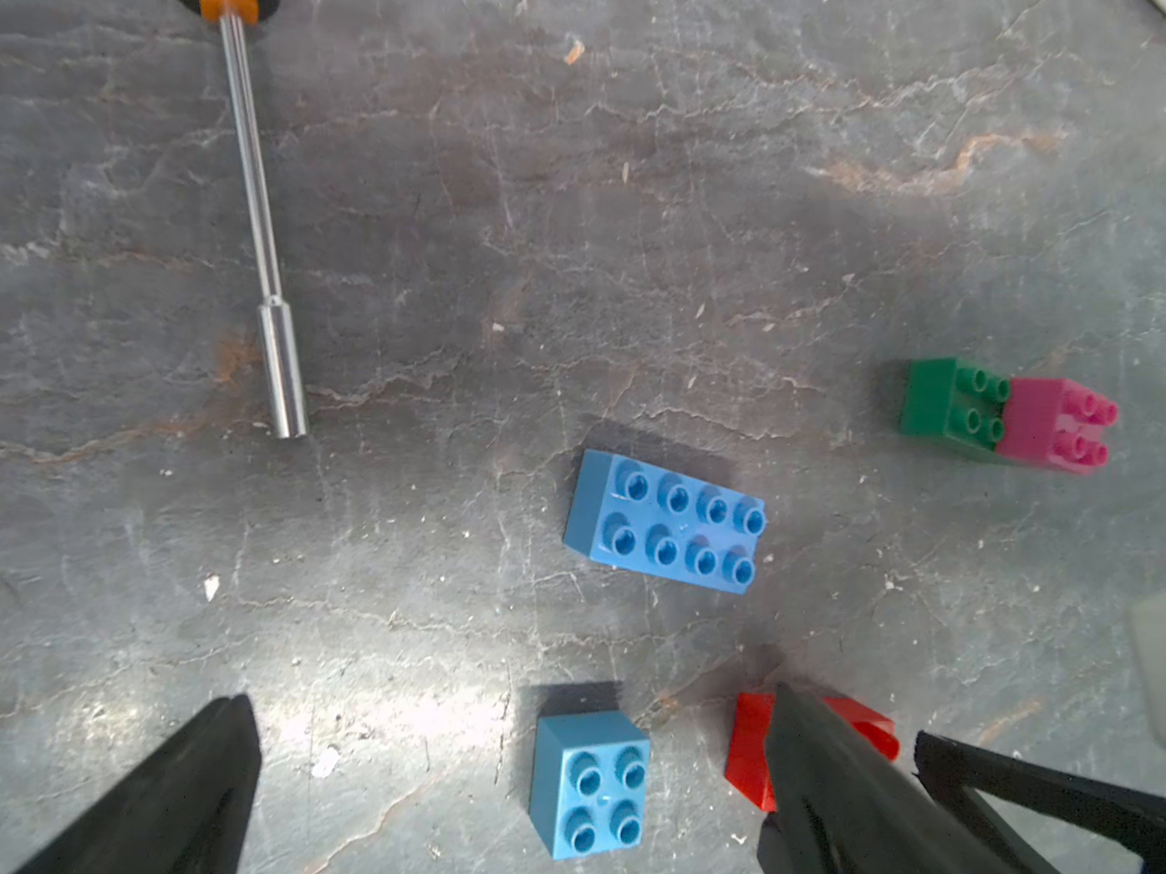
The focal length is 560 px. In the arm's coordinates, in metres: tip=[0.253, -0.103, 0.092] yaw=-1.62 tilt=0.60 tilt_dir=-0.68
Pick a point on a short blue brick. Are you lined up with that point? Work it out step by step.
Short blue brick: at (591, 782)
Going straight down, the gripper lands at: (404, 599)
Gap right in the picture ~ 0.053 m
Gap up in the picture ~ -0.053 m
Picture right, in the arm's axes = (cos(yaw), sin(yaw)) = (cos(-1.62), sin(-1.62)) = (-0.049, -0.999)
Picture up, in the arm's axes = (-sin(yaw), cos(yaw)) = (0.999, -0.049)
Move = gap right * picture right + gap up * picture up = 0.053 * (-0.049, -0.999) + (-0.053) * (0.999, -0.049) = (-0.056, -0.050) m
Goal = tip + move = (0.253, -0.103) + (-0.056, -0.050) = (0.197, -0.153) m
Length of the move = sqrt((-0.056)**2 + (-0.050)**2) = 0.075 m
Lined up (within 0.02 m)? 0.075 >= 0.02, so no
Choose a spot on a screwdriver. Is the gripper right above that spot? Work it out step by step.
Screwdriver: at (256, 192)
Going straight down, the gripper lands at: (404, 599)
Gap right in the picture ~ -0.040 m
Gap up in the picture ~ 0.105 m
Picture right, in the arm's axes = (cos(yaw), sin(yaw)) = (cos(-1.62), sin(-1.62)) = (-0.049, -0.999)
Picture up, in the arm's axes = (-sin(yaw), cos(yaw)) = (0.999, -0.049)
Move = gap right * picture right + gap up * picture up = -0.040 * (-0.049, -0.999) + 0.105 * (0.999, -0.049) = (0.107, 0.035) m
Goal = tip + move = (0.253, -0.103) + (0.107, 0.035) = (0.360, -0.068) m
Length of the move = sqrt(0.107**2 + 0.035**2) = 0.113 m
Lined up (within 0.02 m)? 0.113 >= 0.02, so no
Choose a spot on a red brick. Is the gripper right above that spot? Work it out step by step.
Red brick: at (745, 747)
Going straight down, the gripper lands at: (404, 599)
Gap right in the picture ~ 0.126 m
Gap up in the picture ~ -0.065 m
Picture right, in the arm's axes = (cos(yaw), sin(yaw)) = (cos(-1.62), sin(-1.62)) = (-0.049, -0.999)
Picture up, in the arm's axes = (-sin(yaw), cos(yaw)) = (0.999, -0.049)
Move = gap right * picture right + gap up * picture up = 0.126 * (-0.049, -0.999) + (-0.065) * (0.999, -0.049) = (-0.071, -0.123) m
Goal = tip + move = (0.253, -0.103) + (-0.071, -0.123) = (0.182, -0.226) m
Length of the move = sqrt((-0.071)**2 + (-0.123)**2) = 0.142 m
Lined up (within 0.02 m)? 0.142 >= 0.02, so no
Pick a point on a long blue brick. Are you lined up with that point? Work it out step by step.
Long blue brick: at (664, 524)
Going straight down, the gripper lands at: (404, 599)
Gap right in the picture ~ 0.079 m
Gap up in the picture ~ 0.019 m
Picture right, in the arm's axes = (cos(yaw), sin(yaw)) = (cos(-1.62), sin(-1.62)) = (-0.049, -0.999)
Picture up, in the arm's axes = (-sin(yaw), cos(yaw)) = (0.999, -0.049)
Move = gap right * picture right + gap up * picture up = 0.079 * (-0.049, -0.999) + 0.019 * (0.999, -0.049) = (0.015, -0.080) m
Goal = tip + move = (0.253, -0.103) + (0.015, -0.080) = (0.268, -0.183) m
Length of the move = sqrt(0.015**2 + (-0.080)**2) = 0.081 m
Lined up (within 0.02 m)? 0.081 >= 0.02, so no
